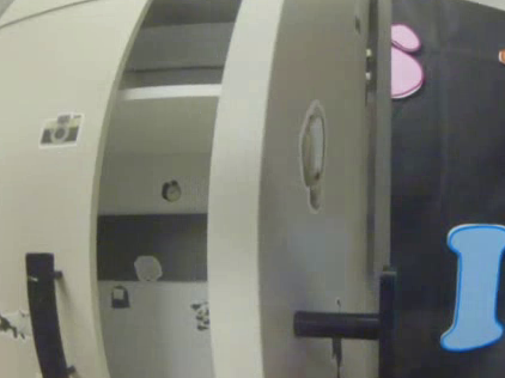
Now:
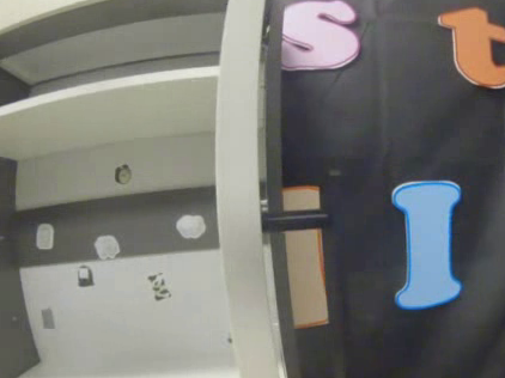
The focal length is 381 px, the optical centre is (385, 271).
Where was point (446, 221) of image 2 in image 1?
[496, 265]
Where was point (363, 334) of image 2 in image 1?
[405, 373]
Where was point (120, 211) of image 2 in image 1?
[168, 231]
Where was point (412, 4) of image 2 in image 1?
[473, 36]
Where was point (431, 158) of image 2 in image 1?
[486, 200]
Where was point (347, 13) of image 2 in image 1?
[411, 40]
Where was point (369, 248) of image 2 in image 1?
[420, 288]
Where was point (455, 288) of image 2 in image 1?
[497, 332]
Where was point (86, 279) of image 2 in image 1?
[121, 300]
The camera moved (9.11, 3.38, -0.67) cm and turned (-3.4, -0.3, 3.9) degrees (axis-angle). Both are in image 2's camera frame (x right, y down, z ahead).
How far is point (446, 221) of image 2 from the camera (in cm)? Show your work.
Match in image 1: (496, 265)
Lens distortion: too large to triangulate
Depth ≈ 67.5 cm
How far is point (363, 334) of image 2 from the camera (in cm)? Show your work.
Match in image 1: (405, 373)
Lens distortion: too large to triangulate
Depth ≈ 66.4 cm
